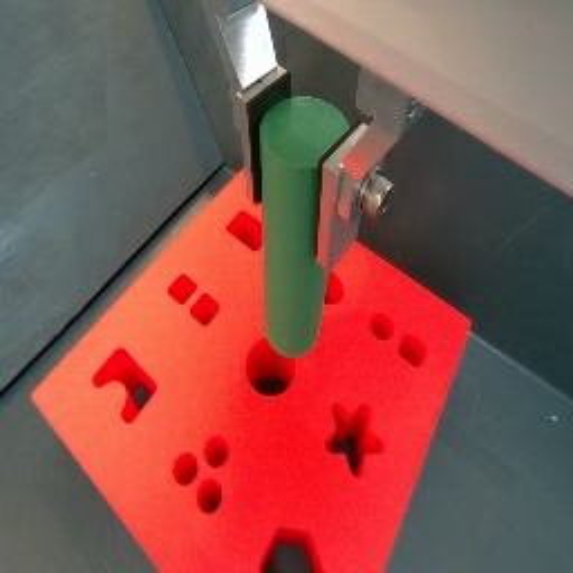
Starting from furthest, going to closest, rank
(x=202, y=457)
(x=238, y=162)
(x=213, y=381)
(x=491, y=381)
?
(x=238, y=162) > (x=491, y=381) > (x=213, y=381) > (x=202, y=457)

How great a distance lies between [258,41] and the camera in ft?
0.399

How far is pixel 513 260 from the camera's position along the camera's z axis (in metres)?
0.280

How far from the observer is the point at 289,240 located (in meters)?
0.136

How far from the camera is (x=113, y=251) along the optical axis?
33.5cm

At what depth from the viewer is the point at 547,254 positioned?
0.266m

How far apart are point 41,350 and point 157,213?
14.1 cm

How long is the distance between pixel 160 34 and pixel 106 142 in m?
0.116

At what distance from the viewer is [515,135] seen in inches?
2.49

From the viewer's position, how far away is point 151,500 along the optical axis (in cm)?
20.4

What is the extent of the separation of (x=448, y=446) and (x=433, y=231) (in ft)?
0.446

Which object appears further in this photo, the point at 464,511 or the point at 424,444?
the point at 464,511

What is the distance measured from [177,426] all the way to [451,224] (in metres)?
0.249

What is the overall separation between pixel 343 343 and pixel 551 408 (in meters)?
0.189

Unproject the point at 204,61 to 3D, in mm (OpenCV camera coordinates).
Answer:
(-81, -182, 375)

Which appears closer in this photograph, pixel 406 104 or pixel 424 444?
pixel 406 104

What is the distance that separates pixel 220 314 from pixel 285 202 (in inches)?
5.98

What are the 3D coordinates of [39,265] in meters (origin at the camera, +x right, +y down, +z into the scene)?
(-0.209, -0.014, 0.300)

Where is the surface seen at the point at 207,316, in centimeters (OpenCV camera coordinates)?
(-5.8, 1.8, 27.9)

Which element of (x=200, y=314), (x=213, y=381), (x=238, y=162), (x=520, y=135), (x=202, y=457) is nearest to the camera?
(x=520, y=135)

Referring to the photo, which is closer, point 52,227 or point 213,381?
point 213,381

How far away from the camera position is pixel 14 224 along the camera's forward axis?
0.293 metres

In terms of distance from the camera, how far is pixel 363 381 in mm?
242
